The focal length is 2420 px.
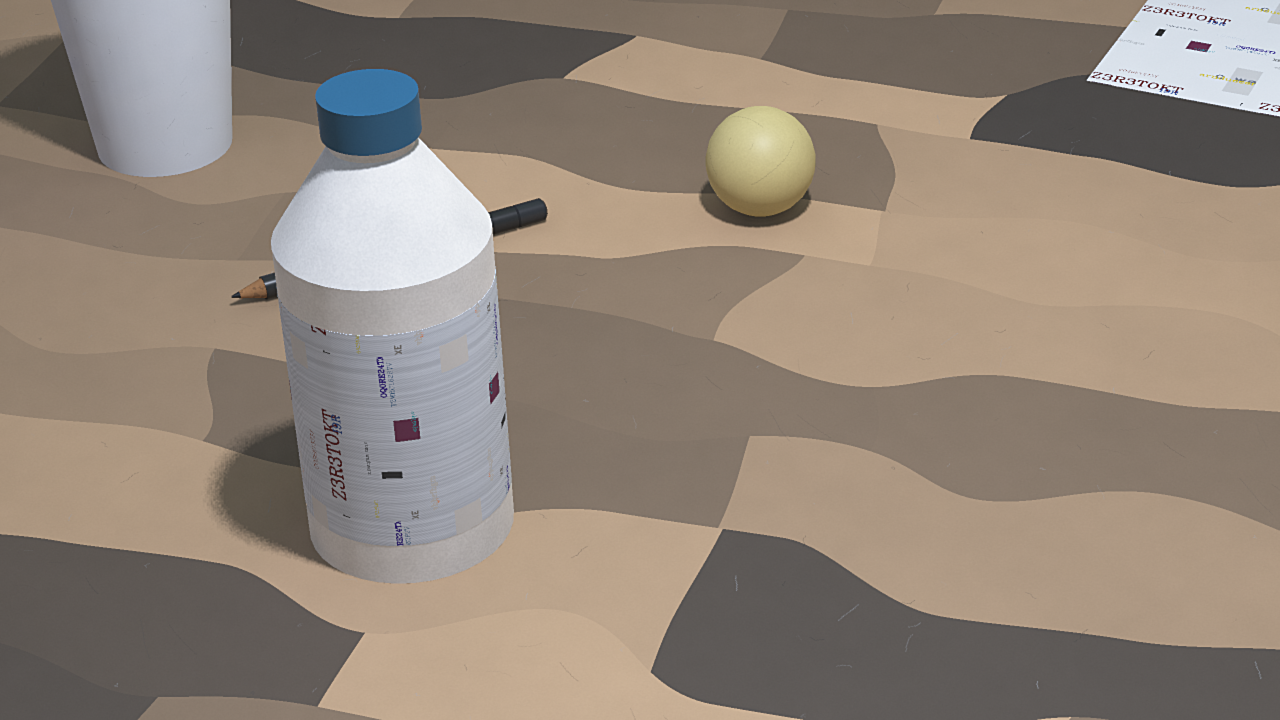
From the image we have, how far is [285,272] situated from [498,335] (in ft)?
0.234

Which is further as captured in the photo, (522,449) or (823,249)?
(823,249)

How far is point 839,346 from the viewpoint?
2.849ft

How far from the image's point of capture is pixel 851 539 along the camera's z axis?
0.774 meters

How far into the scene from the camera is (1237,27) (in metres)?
1.074

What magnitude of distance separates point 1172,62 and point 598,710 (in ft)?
1.562

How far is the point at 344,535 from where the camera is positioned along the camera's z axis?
75.8cm

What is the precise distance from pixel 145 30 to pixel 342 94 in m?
0.271

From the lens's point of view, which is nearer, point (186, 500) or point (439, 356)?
point (439, 356)

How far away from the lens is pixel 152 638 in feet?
2.440

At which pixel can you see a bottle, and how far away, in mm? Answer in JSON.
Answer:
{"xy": [393, 344], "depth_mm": 713}

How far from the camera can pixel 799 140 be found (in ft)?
3.040

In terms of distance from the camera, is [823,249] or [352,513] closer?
[352,513]

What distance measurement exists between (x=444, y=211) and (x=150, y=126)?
30.2cm

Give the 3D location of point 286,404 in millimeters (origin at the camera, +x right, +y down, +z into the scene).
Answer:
(-124, 16, 849)

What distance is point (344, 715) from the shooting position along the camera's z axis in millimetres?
711

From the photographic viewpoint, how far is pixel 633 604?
0.750 m

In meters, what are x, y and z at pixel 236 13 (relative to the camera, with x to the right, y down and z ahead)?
(-0.187, -0.161, 1.121)
